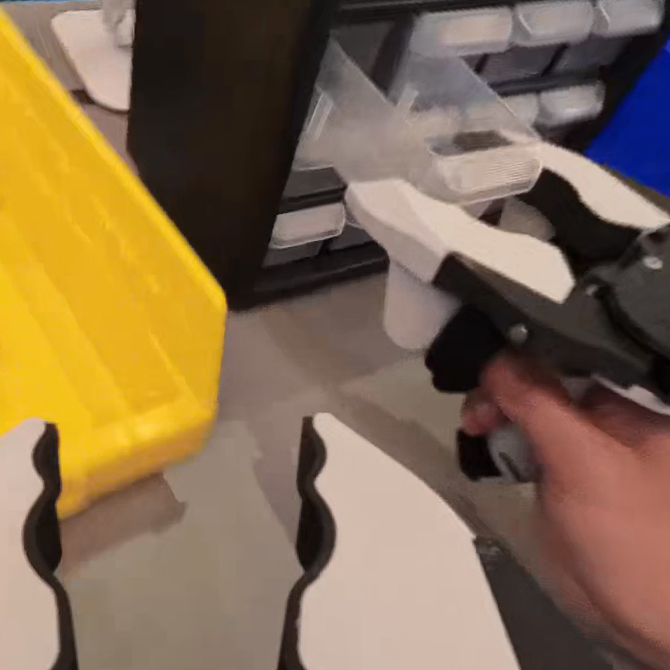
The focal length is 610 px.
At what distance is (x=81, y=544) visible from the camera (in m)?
0.24

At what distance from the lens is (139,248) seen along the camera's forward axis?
10.54 inches

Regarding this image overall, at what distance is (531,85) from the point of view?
0.42 metres

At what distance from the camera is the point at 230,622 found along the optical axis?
24.2 centimetres

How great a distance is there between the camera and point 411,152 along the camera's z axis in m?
0.26

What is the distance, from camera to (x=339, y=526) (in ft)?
0.30

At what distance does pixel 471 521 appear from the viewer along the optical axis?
32.4 centimetres

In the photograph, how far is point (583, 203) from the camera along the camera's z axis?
0.28m
